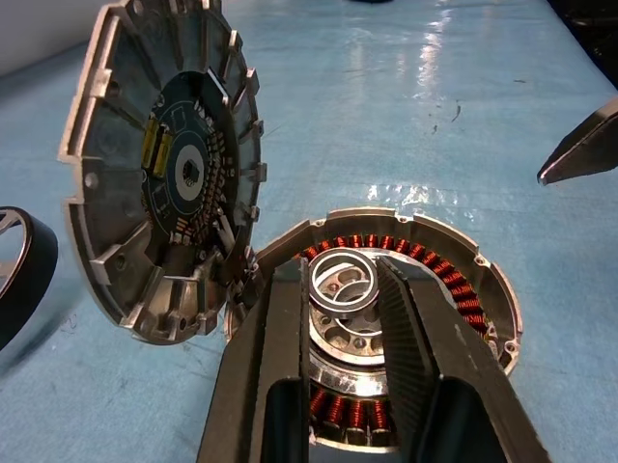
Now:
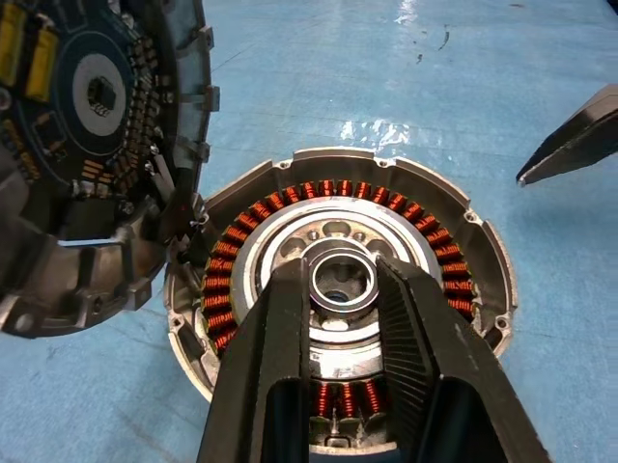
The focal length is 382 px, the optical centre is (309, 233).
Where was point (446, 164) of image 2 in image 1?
[462, 220]
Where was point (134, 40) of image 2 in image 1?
[211, 133]
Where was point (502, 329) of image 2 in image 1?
[511, 352]
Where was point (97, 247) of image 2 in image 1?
[183, 280]
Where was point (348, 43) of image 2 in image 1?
[370, 118]
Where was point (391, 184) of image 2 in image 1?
[411, 237]
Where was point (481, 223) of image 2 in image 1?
[489, 265]
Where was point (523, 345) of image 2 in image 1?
[540, 380]
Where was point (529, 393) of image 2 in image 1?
[548, 423]
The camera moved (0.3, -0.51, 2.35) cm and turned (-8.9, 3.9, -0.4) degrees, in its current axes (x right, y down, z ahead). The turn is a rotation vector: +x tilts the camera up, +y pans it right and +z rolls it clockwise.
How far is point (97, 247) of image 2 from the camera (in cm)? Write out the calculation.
Same point in image 1: (183, 280)
Lens distortion: small
Corrected for the turn = (183, 280) rotated by (8.9, -3.9, 0.4) degrees = (154, 220)
Shift in x = 154 - 97 = 57 px
Pixels from centre = 154 - 309 = -155 px
Depth = (focal length * move right - pixels from centre * move ahead) / shift = (382 * 0.3 - (-155) * 2.35) / 57 = (114.6 - (-364.25)) / 57 = 478.85 / 57 = 8.4 cm
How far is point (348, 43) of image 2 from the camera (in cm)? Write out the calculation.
Same point in image 1: (370, 118)
Lens distortion: small
Corrected for the turn = (370, 118) rotated by (8.9, -3.9, 0.4) degrees = (348, 51)
Shift in y = 51 - 43 = 8 px, too small to triangulate
Estimated depth: about 25.4 cm
